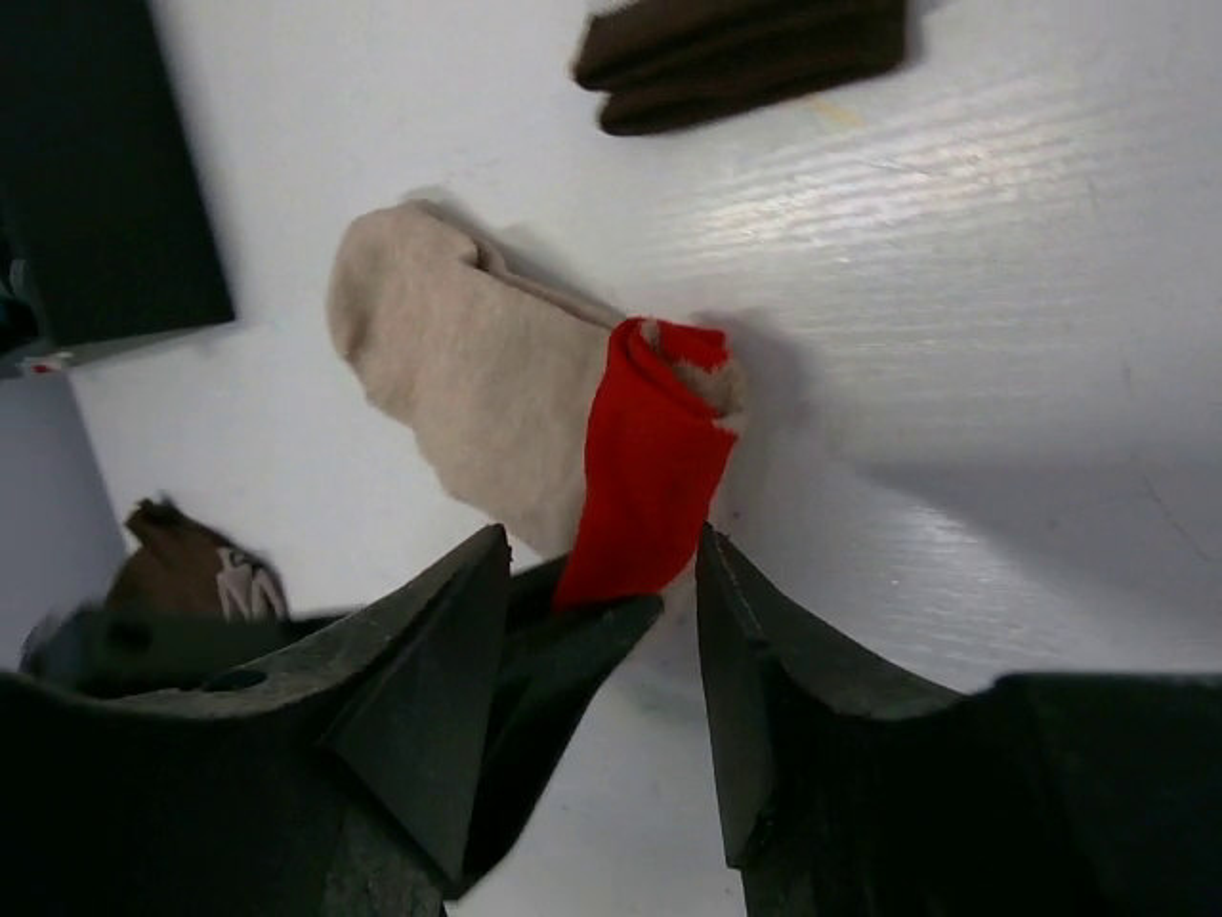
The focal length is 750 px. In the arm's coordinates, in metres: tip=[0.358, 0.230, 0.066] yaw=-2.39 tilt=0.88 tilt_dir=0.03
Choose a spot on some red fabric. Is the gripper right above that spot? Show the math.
Red fabric: pixel (659, 447)
Spot straight below the gripper: (687, 505)
Error right in the image ≈ -0.003 m
Error up in the image ≈ 0.015 m
Image right, in the arm's axes = (cos(yaw), sin(yaw)) = (cos(-2.39), sin(-2.39)) = (-0.731, -0.683)
Image up, in the arm's axes = (-sin(yaw), cos(yaw)) = (0.683, -0.731)
Move = error right · image right + error up · image up = -0.003 · (-0.731, -0.683) + 0.015 · (0.683, -0.731) = (0.012, -0.009) m
Target = tip + move = (0.358, 0.230) + (0.012, -0.009) = (0.370, 0.221) m
Length of the move = √(0.012² + (-0.009)²) = 0.015 m
Lined up (within 0.02 m)? 0.015 < 0.02, so yes
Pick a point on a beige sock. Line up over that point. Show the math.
Beige sock: pixel (468, 352)
Spot straight below the gripper: (687, 505)
Error right in the image ≈ -0.090 m
Error up in the image ≈ 0.021 m
Image right, in the arm's axes = (cos(yaw), sin(yaw)) = (cos(-2.39), sin(-2.39)) = (-0.731, -0.683)
Image up, in the arm's axes = (-sin(yaw), cos(yaw)) = (0.683, -0.731)
Move = error right · image right + error up · image up = -0.090 · (-0.731, -0.683) + 0.021 · (0.683, -0.731) = (0.080, 0.046) m
Target = tip + move = (0.358, 0.230) + (0.080, 0.046) = (0.438, 0.276) m
Length of the move = √(0.080² + 0.046²) = 0.092 m
Already lined up (within 0.02 m)? 0.092 ≥ 0.02, so no
